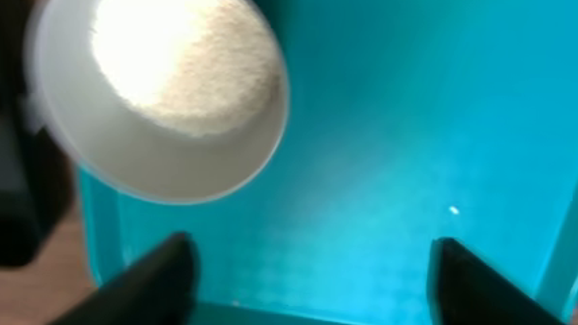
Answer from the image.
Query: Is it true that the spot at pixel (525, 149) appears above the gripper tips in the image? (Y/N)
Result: Y
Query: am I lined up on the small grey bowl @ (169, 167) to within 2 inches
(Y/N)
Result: N
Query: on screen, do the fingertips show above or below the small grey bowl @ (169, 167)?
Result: below
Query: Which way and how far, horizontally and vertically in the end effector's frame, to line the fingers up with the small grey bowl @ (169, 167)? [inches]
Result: left: 3.1 inches and down: 2.5 inches
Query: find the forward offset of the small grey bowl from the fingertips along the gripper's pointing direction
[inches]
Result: 4.8 inches
